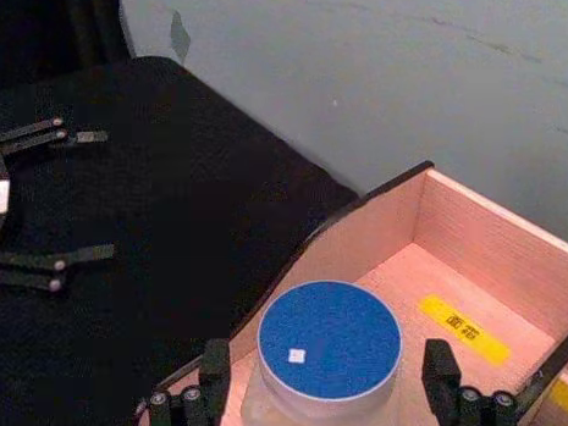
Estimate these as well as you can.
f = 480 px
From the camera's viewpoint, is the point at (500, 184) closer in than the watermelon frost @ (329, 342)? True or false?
false
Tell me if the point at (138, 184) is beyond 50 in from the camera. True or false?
false
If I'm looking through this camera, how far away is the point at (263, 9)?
approx. 481 mm
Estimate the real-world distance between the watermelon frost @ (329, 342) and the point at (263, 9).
approx. 404 mm
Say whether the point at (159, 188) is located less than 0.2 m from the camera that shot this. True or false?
false
